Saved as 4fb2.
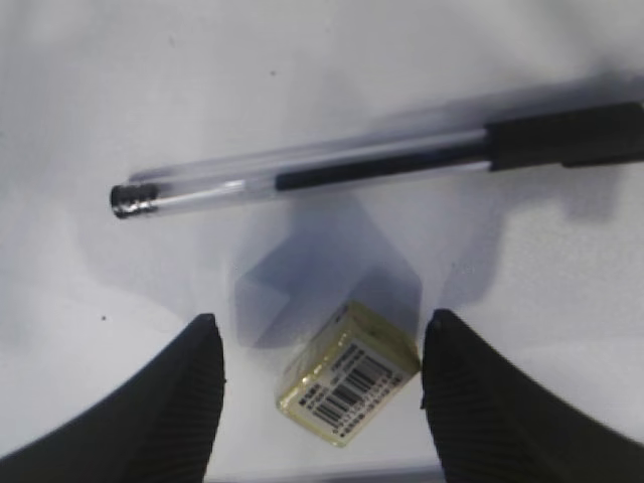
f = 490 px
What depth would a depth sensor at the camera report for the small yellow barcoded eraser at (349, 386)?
About 0.120 m.
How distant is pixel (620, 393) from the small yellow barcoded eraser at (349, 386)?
About 0.072 m.
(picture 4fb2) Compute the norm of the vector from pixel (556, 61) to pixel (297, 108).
About 0.054 m.
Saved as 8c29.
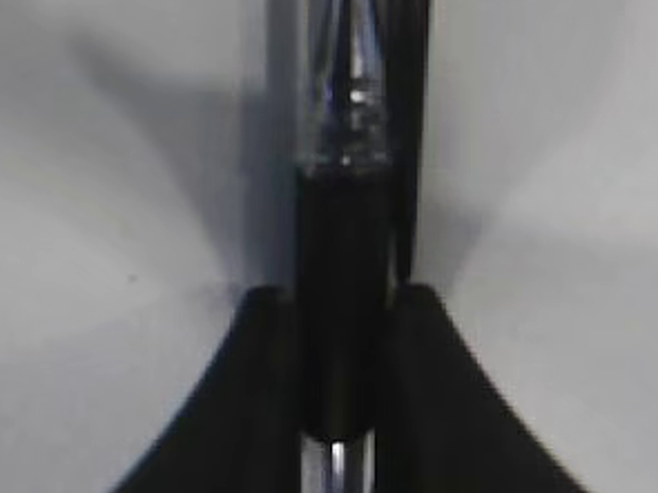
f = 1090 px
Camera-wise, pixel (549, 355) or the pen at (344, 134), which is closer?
The pen at (344, 134).
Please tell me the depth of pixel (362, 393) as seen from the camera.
About 0.117 m.
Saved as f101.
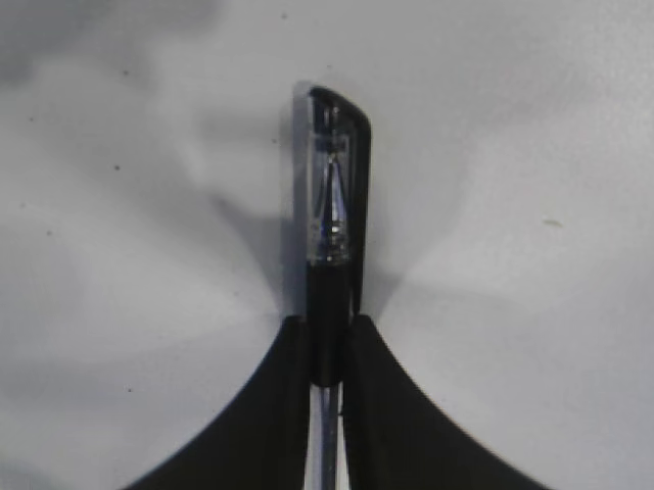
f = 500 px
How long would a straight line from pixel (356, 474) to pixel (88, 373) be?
About 0.083 m.
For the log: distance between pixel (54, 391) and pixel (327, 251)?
About 0.091 m.
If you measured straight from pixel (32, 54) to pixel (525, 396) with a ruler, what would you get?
About 0.139 m.
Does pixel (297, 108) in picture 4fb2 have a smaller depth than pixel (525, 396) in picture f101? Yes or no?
Yes.
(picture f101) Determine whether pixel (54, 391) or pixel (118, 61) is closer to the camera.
Pixel (118, 61).
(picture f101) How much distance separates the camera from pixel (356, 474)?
About 0.091 m.
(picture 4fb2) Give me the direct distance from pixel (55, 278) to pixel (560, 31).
About 0.130 m.
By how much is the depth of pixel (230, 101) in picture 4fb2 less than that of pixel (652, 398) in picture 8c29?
0.022 m.
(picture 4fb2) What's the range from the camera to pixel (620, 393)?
About 0.130 m.
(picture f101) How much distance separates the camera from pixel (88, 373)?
About 0.136 m.
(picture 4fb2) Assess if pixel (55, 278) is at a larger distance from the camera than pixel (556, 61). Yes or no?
Yes.
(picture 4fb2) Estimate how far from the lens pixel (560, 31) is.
About 0.098 m.
